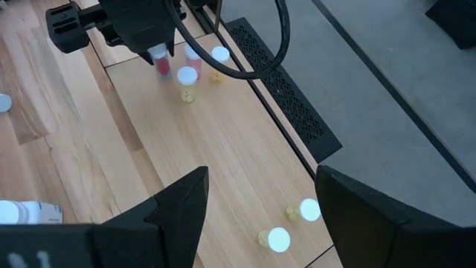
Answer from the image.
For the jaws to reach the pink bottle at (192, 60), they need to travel 0.084 metres to the left, 0.034 metres up and 0.272 metres forward.
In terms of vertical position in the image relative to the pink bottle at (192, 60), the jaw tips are further down.
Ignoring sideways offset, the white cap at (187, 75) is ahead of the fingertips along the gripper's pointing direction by 0.241 metres.
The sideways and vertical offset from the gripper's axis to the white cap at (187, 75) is 0.086 metres to the left and 0.016 metres up.
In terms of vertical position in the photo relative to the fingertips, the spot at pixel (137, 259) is further down.
